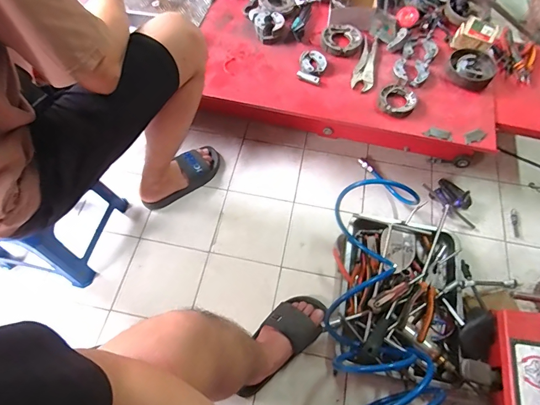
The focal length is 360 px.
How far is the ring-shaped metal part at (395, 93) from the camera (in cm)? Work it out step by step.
Edge pixels: (377, 100), (417, 100)
Actual size ~ 11.1 cm
Apparent size = 417 - 377 = 40 px
Distance from the camera = focal length * actual size / apparent size = 360 * 11.1 / 40 = 99.9 cm
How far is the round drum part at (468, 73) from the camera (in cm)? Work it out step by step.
Edge pixels: (445, 70), (497, 70)
Actual size ~ 14.8 cm
Apparent size = 497 - 445 = 52 px
Distance from the camera = focal length * actual size / apparent size = 360 * 14.8 / 52 = 102.5 cm
